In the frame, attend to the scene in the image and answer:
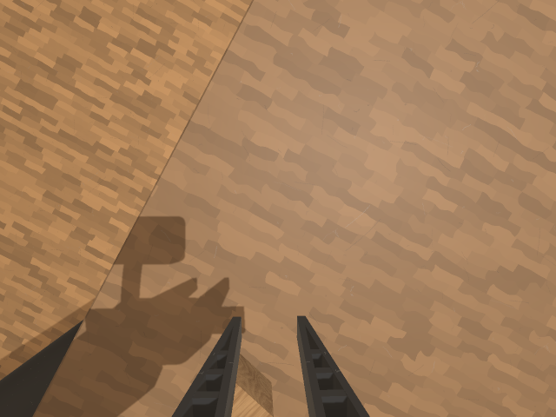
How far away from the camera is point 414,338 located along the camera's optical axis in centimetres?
31.4

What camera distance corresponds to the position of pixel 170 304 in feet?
0.977

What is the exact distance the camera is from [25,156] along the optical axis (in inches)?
34.32

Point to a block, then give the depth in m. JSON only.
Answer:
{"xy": [252, 392], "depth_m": 0.266}

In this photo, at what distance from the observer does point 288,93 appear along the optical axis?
0.962 ft

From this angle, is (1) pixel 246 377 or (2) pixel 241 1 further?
(2) pixel 241 1

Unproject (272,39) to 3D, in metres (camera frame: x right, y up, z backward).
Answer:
(-0.006, 0.155, -0.289)

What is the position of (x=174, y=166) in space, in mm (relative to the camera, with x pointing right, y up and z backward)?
(-97, 39, -291)

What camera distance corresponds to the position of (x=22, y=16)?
2.790ft

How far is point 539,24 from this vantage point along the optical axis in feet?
0.994

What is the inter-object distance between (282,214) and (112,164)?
768mm

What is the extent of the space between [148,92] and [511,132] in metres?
0.860

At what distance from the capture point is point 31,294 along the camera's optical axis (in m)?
0.894

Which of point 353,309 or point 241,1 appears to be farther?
point 241,1

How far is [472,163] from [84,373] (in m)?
0.422

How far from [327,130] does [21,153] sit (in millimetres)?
964

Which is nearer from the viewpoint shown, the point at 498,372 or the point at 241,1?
the point at 498,372

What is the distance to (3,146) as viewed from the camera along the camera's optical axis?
0.867 metres
